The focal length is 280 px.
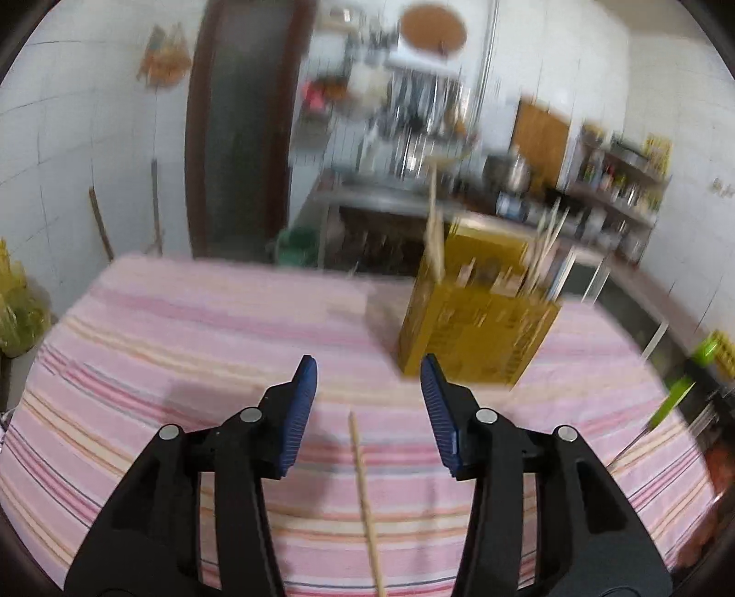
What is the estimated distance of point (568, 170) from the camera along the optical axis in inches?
56.34

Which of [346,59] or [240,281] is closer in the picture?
[240,281]

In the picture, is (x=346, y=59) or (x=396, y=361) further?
(x=346, y=59)

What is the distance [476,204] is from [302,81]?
1.06 metres

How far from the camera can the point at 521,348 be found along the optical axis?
0.28 m

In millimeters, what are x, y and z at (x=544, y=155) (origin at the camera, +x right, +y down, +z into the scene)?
(1099, -854, 1357)

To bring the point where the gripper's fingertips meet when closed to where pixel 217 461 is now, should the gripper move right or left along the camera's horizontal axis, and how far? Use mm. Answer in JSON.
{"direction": "left", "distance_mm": 39}

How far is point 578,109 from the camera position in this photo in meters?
1.18

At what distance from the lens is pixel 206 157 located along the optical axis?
1.27m

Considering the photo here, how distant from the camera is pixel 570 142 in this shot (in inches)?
51.93

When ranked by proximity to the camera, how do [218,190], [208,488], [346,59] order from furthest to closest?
[218,190], [346,59], [208,488]

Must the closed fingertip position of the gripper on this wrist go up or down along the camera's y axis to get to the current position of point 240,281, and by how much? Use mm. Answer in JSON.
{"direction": "up", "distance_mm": 53}

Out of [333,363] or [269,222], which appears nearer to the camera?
[333,363]

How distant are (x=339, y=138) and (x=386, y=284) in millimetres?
1148

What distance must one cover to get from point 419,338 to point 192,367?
0.24 meters

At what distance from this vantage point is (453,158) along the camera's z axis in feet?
4.44

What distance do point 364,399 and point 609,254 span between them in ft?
5.68

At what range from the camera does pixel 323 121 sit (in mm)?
1168

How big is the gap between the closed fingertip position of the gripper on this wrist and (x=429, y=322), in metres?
0.15

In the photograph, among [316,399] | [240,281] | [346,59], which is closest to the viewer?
[316,399]

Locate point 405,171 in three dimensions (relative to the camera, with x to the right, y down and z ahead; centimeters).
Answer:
(19.4, -61.8, 135.0)

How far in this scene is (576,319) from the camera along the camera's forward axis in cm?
46.3

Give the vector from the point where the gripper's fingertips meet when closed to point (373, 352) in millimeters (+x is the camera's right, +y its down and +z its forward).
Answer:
(7, 35, 203)

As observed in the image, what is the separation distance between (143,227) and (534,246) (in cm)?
180.7

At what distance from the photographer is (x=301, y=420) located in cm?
9.0

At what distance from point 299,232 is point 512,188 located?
108.0 centimetres

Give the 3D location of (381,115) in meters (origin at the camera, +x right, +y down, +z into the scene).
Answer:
(0.070, -0.871, 1.203)
